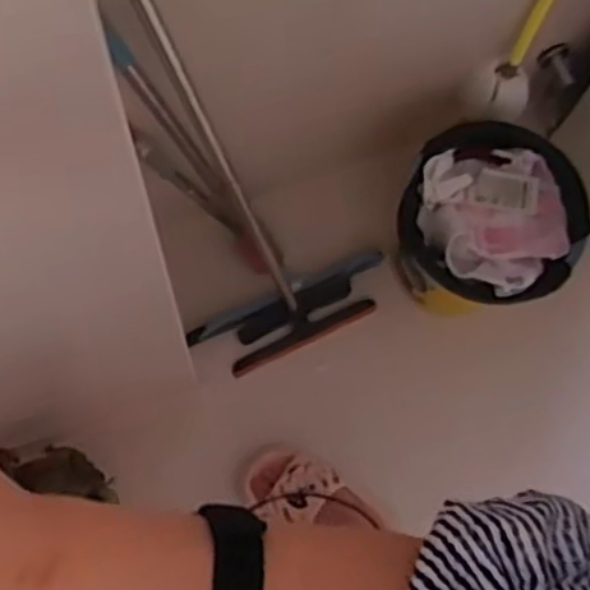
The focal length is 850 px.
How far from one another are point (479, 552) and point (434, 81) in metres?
1.119

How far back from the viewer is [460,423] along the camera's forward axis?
146.9cm

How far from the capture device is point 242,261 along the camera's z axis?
1401mm

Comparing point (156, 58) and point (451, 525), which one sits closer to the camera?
point (451, 525)

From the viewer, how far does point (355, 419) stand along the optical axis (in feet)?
5.100

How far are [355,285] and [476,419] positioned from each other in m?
0.310

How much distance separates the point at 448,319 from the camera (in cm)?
143.3

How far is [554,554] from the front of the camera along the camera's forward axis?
35.8cm

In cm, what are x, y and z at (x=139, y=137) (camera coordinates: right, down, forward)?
(-19.3, -19.7, 104.3)

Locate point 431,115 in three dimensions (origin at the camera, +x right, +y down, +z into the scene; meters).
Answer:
(0.226, -0.300, 1.415)

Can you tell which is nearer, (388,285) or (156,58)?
(156,58)

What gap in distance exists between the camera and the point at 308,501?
1326mm

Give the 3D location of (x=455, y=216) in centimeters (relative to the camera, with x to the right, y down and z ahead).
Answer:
(24.8, -12.2, 132.1)

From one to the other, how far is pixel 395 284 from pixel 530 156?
0.314 metres

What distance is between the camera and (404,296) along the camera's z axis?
147.6 centimetres

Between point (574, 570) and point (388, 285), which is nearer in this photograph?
point (574, 570)

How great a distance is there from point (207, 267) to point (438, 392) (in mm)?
454

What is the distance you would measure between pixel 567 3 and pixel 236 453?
97.2 cm

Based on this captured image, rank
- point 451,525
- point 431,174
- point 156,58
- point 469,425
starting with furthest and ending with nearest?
point 469,425
point 431,174
point 156,58
point 451,525

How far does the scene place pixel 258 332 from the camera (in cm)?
146.1

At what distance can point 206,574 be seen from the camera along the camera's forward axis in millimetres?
341

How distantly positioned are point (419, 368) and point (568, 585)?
114.2 cm

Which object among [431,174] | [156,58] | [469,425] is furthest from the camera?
[469,425]
